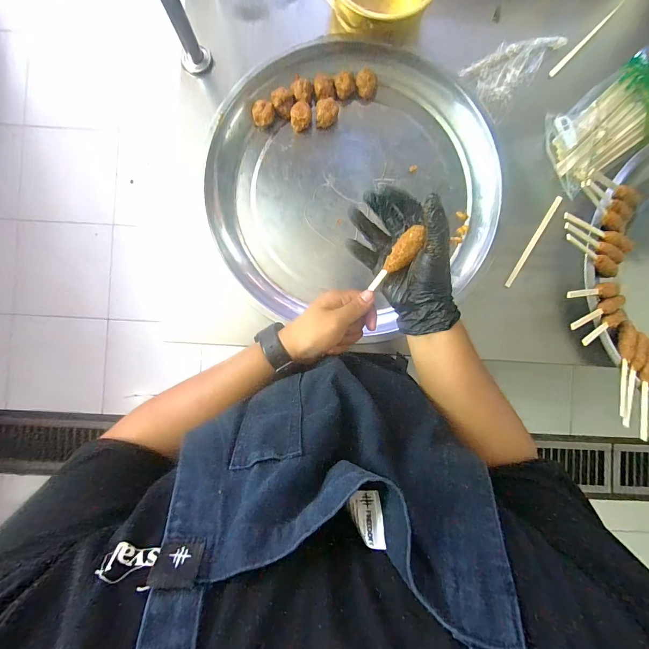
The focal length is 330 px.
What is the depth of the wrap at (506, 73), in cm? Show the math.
Endpoints: (481, 105), (566, 37)
Physical size ≈ 18.4 cm
Size in the image = √((566 - 481)² + (105 - 37)²) = 109 px
Distance = focal length × physical size / size in the image = 330 × 18.4 / 109 = 55.7 cm
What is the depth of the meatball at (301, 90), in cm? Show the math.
Endpoints: (301, 77), (301, 101)
Physical size ≈ 4.0 cm
Size in the image = 101 - 77 = 24 px
Distance = focal length × physical size / size in the image = 330 × 4.0 / 24 = 55.0 cm
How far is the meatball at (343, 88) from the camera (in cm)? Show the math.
Endpoints: (344, 71), (344, 101)
Physical size ≈ 5.0 cm
Size in the image = 101 - 71 = 30 px
Distance = focal length × physical size / size in the image = 330 × 5.0 / 30 = 55.0 cm
